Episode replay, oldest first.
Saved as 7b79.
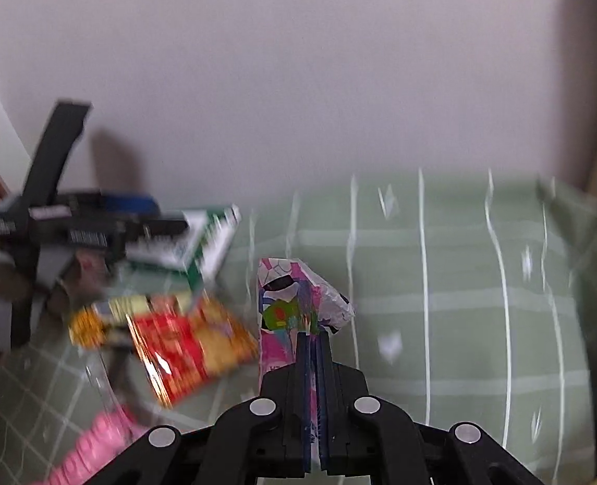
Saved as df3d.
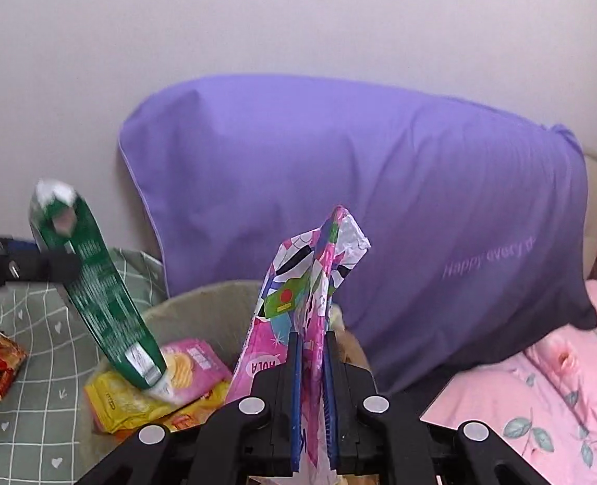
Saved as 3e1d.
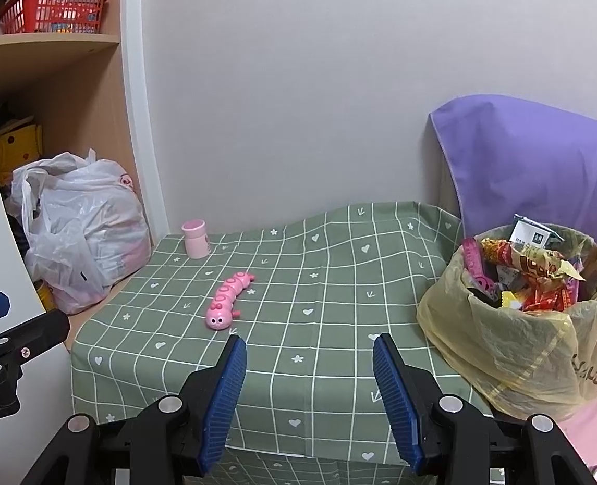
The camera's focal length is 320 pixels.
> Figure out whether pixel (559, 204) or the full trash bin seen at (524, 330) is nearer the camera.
The full trash bin seen at (524, 330)
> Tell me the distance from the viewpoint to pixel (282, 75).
About 21.8 inches
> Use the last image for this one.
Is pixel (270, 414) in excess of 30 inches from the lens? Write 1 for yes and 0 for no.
0
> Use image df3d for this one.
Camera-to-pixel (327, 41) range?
About 16.6 inches
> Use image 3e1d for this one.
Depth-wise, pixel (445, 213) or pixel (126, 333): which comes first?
Pixel (126, 333)
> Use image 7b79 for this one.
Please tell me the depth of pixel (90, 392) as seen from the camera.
About 8.6 inches
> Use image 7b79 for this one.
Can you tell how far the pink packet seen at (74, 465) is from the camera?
About 5.9 inches
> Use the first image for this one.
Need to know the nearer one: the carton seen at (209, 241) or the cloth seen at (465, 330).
The cloth
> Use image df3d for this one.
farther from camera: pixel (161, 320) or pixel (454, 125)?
Pixel (454, 125)
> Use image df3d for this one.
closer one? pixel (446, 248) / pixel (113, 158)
Pixel (113, 158)
